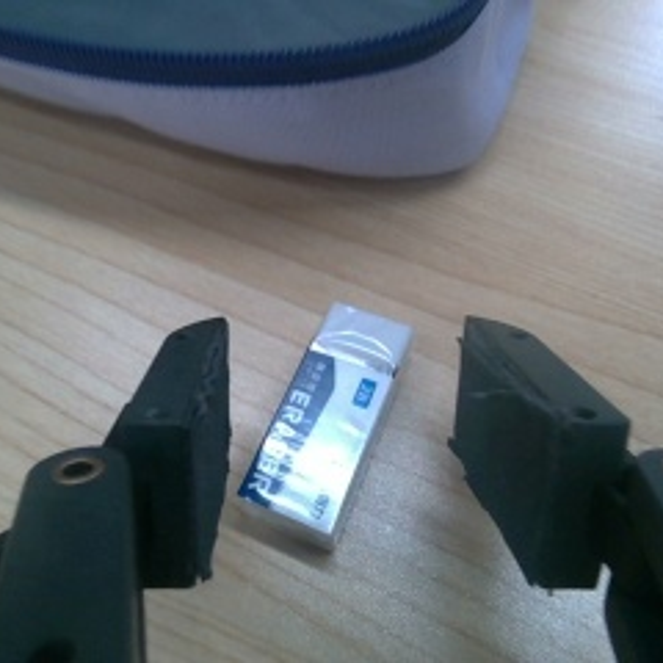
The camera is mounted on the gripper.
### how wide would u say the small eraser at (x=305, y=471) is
Roughly 18 mm.

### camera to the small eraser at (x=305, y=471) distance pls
Somewhere near 102 mm.

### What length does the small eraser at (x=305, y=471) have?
Roughly 43 mm.

